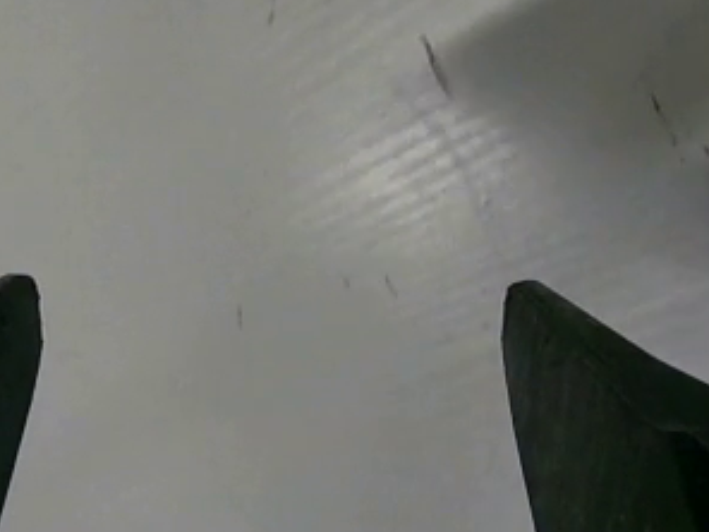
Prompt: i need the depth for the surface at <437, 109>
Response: 18.5 cm

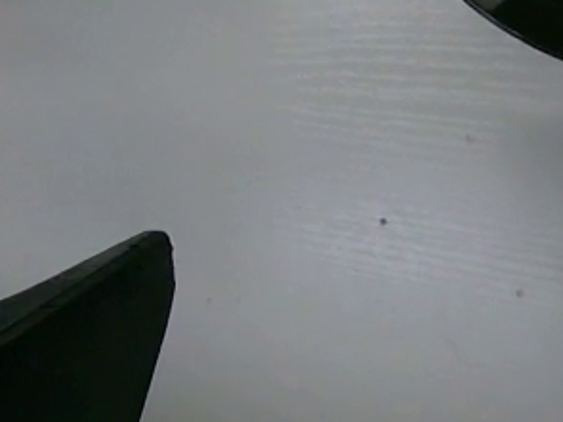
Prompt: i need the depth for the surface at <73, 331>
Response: 11.4 cm

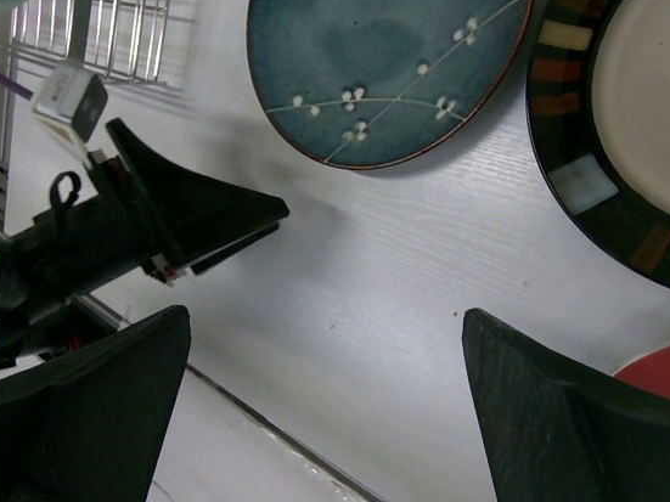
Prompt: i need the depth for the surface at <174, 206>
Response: 30.7 cm

